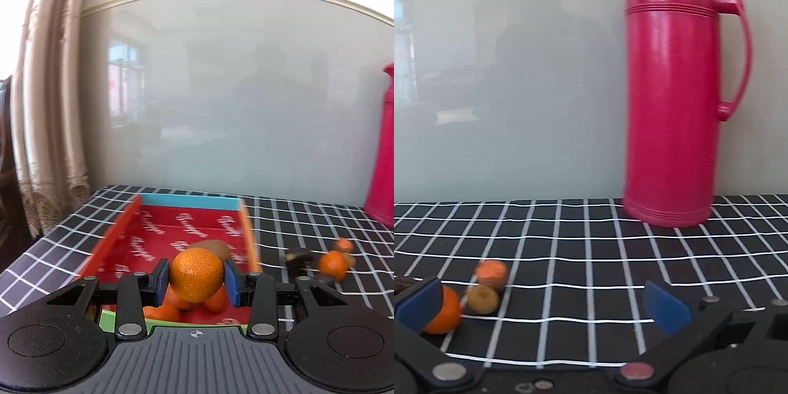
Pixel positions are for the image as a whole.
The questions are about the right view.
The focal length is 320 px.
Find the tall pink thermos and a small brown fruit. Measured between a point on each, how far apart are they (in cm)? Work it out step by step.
Tall pink thermos: at (676, 85), depth ≈ 33.6 cm
Small brown fruit: at (483, 299), depth ≈ 25.7 cm
Gap in the image plane ≈ 30.1 cm
Depth gap = 33.6 - 25.7 = 7.9 cm
Straight-line distance = √(gap in the image plane² + depth gap²) = √(30.1² + 7.9²) = 31.1 cm
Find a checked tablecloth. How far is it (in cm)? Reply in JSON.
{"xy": [595, 248], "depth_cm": 35.9}
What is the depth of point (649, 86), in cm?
35.4
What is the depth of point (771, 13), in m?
0.365
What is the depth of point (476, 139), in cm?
49.5
